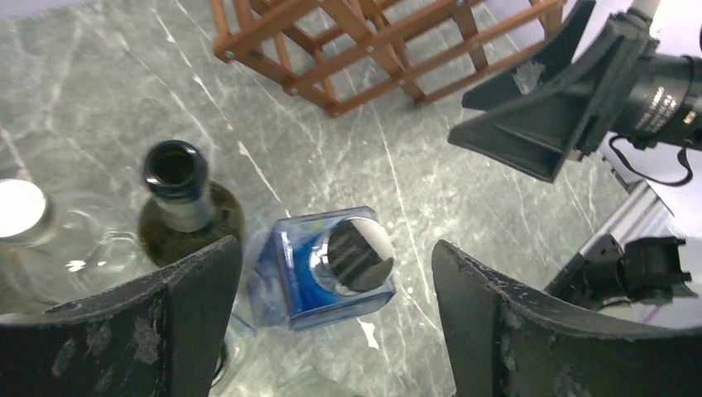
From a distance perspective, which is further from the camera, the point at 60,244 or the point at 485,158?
the point at 485,158

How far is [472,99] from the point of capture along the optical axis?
33.4cm

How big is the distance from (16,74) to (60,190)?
0.520 ft

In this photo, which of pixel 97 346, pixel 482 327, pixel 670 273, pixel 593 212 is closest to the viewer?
pixel 97 346

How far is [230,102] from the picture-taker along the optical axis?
0.498m

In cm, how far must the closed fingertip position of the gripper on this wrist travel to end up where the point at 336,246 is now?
0.4

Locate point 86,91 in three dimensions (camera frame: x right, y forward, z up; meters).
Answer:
(-0.329, 0.441, 0.137)

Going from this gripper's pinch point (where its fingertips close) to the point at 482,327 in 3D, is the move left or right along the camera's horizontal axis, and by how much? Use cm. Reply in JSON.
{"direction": "right", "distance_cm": 4.0}

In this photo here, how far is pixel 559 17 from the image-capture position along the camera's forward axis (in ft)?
1.487

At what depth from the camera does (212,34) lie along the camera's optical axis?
522 millimetres

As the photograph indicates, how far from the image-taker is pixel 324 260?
154 millimetres

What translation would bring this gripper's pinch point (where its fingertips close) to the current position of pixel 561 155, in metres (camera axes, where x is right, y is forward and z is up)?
(0.149, 0.090, 0.048)

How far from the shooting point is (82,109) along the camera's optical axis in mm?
433

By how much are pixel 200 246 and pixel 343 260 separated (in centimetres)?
13.2

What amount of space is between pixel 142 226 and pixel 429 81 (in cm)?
53.0

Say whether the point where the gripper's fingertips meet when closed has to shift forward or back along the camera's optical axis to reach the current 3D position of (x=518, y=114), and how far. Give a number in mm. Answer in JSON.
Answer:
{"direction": "forward", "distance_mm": 93}

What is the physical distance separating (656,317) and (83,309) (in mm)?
812

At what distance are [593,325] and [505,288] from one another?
0.030 m

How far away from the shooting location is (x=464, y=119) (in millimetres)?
625

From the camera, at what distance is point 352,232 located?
0.154 metres

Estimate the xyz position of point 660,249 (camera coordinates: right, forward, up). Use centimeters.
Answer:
(41.8, 47.6, -6.5)

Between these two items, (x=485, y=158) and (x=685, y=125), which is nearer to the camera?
(x=685, y=125)

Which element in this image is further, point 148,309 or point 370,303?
point 370,303

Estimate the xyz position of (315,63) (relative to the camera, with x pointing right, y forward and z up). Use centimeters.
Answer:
(-5.4, 56.1, 21.7)

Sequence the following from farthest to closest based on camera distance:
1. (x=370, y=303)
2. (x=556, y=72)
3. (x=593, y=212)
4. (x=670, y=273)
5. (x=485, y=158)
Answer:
(x=593, y=212)
(x=485, y=158)
(x=670, y=273)
(x=556, y=72)
(x=370, y=303)

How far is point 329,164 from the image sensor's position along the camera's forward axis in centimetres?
51.5

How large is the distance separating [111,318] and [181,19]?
1.862 feet
